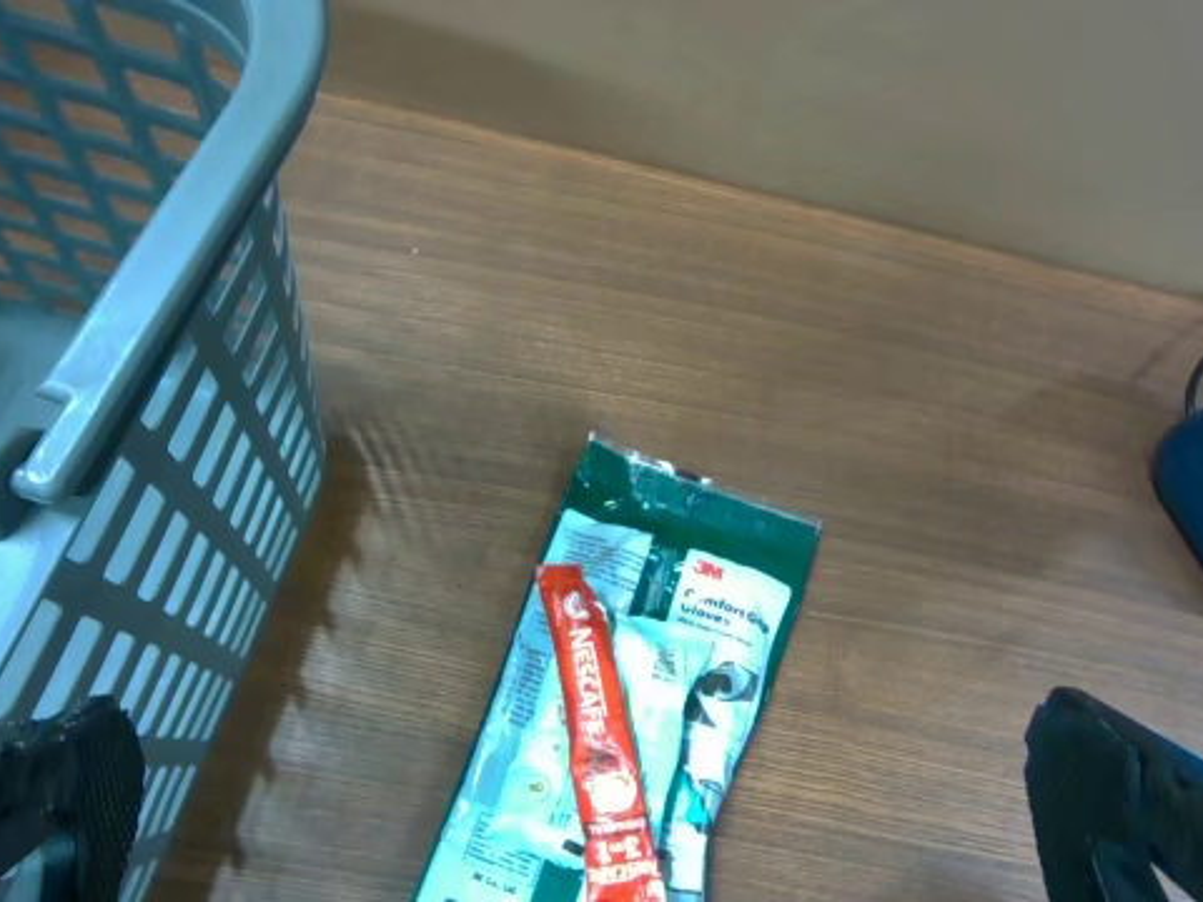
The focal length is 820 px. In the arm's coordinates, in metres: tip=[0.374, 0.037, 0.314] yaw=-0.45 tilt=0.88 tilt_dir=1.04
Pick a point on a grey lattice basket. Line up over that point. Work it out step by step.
Grey lattice basket: pixel (63, 427)
Spot straight below the gripper: (536, 793)
Gap right in the image ≈ -0.096 m
Gap up in the image ≈ 0.057 m
Image right, in the arm's axes = (cos(yaw), sin(yaw)) = (cos(-0.45), sin(-0.45)) = (0.900, -0.435)
Image up, in the arm's axes = (-sin(yaw), cos(yaw)) = (0.435, 0.900)
Move = gap right · image right + gap up · image up = -0.096 · (0.900, -0.435) + 0.057 · (0.435, 0.900) = (-0.062, 0.093) m
New position = tip + move = (0.374, 0.037) + (-0.062, 0.093) = (0.312, 0.130) m
Distance to move = √((-0.062)² + 0.093²) = 0.112 m
Lined up to begin with (within 0.02 m)? 0.112 ≥ 0.02, so no
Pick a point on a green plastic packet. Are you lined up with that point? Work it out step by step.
Green plastic packet: pixel (692, 554)
Spot straight below the gripper: (536, 793)
Gap right in the image ≈ 0.079 m
Gap up in the image ≈ 0.119 m
Image right, in the arm's axes = (cos(yaw), sin(yaw)) = (cos(-0.45), sin(-0.45)) = (0.900, -0.435)
Image up, in the arm's axes = (-sin(yaw), cos(yaw)) = (0.435, 0.900)
Move = gap right · image right + gap up · image up = 0.079 · (0.900, -0.435) + 0.119 · (0.435, 0.900) = (0.123, 0.073) m
New position = tip + move = (0.374, 0.037) + (0.123, 0.073) = (0.497, 0.110) m
Distance to move = √(0.123² + 0.073²) = 0.143 m
Lined up (within 0.02 m)? 0.143 ≥ 0.02, so no
